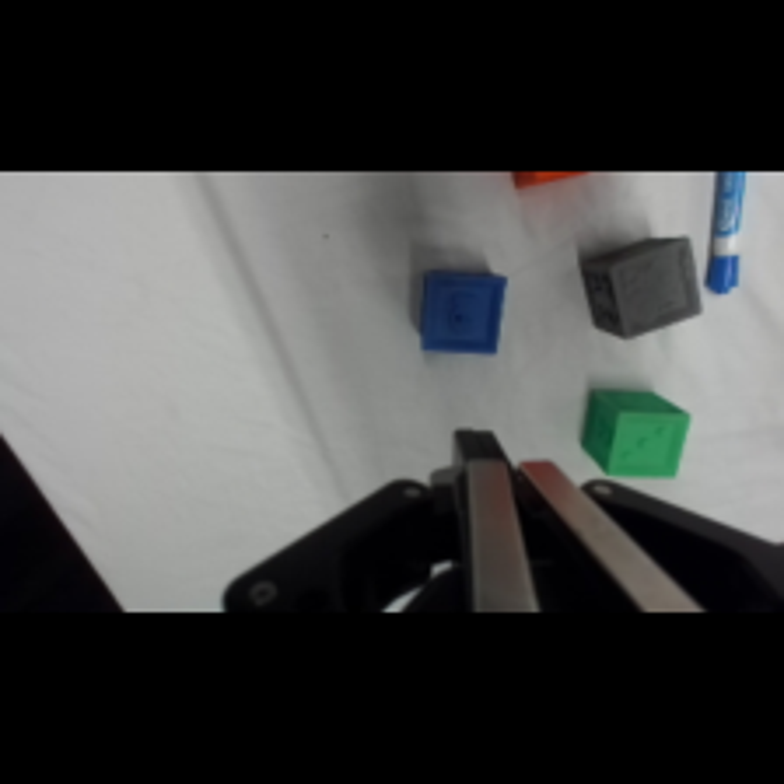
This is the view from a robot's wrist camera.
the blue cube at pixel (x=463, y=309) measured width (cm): 5.7
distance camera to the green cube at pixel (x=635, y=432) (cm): 33.0
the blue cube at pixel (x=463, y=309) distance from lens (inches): 11.9
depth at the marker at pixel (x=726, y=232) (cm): 31.9
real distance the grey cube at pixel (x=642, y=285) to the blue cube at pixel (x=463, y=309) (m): 0.125
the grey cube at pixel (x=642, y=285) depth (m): 0.296
